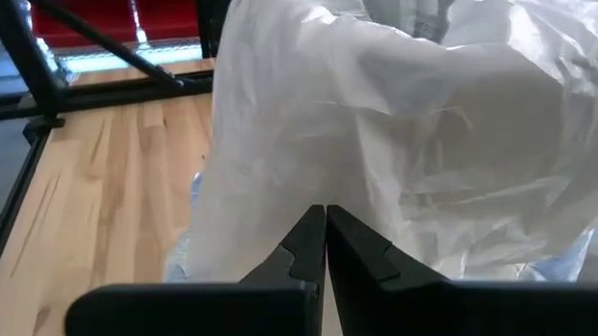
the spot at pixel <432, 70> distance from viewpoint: 10.8 cm
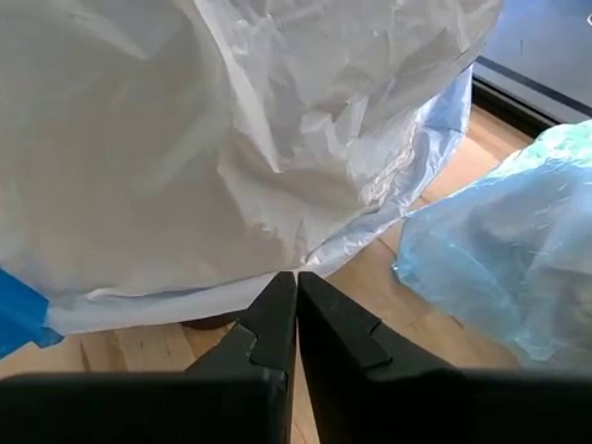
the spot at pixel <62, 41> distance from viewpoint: 11.2 cm
